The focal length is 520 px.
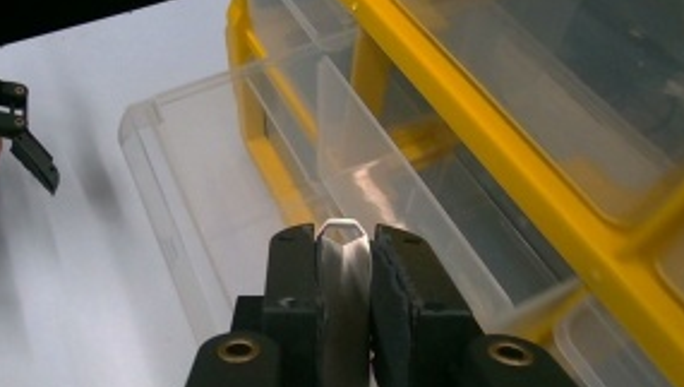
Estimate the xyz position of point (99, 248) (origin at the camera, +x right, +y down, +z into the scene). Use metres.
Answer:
(-0.175, 0.040, 0.360)

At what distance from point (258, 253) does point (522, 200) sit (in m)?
0.247

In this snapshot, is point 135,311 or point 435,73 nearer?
point 435,73

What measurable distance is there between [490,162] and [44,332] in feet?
1.002

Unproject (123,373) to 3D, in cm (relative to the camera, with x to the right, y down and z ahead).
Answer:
(-13.7, 11.3, 30.8)

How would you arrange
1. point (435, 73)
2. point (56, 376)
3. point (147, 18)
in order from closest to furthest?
point (435, 73)
point (56, 376)
point (147, 18)

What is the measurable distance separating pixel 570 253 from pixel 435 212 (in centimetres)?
3.9

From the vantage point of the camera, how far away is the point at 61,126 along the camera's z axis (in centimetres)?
42.8

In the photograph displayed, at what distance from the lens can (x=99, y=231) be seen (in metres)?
0.368

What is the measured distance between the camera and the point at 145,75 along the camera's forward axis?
1.550 feet

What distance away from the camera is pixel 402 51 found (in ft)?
0.579

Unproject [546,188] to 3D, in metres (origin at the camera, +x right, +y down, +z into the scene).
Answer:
(0.052, -0.001, 0.141)

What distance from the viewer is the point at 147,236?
0.369 meters

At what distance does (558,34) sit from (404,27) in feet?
0.189

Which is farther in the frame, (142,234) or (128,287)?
(142,234)

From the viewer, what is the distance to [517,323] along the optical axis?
0.464ft

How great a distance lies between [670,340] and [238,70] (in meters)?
0.150

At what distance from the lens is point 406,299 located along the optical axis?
0.254ft

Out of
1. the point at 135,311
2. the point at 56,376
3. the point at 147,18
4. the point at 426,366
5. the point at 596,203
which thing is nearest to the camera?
the point at 426,366

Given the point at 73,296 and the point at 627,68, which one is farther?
the point at 73,296

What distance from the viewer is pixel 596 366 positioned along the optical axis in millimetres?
138

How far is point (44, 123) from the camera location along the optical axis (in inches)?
16.87

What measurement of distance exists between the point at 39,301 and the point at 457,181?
0.922 feet
